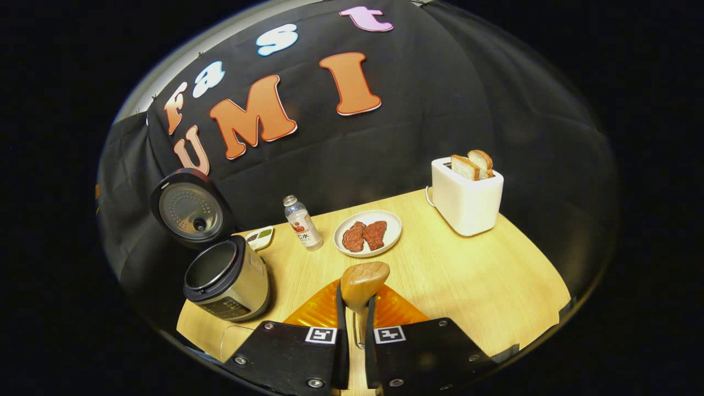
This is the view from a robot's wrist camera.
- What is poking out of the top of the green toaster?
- Slices of bread, but the toaster is white.
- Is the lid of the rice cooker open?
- Yes, the rice cooker's lid is open.
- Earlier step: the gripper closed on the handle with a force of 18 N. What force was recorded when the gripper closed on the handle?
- 18 N
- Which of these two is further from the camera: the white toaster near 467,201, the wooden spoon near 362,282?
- the white toaster
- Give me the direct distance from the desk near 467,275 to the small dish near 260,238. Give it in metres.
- around 0.736 meters
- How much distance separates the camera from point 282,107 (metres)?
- around 0.518 meters
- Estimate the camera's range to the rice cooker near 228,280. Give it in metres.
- around 0.237 meters
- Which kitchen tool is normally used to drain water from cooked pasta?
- A colander
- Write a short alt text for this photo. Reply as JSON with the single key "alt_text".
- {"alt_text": "Fisheye view of a gripper over a wooden table with kitchen items, in front of a dark curtain with colourful letters"}
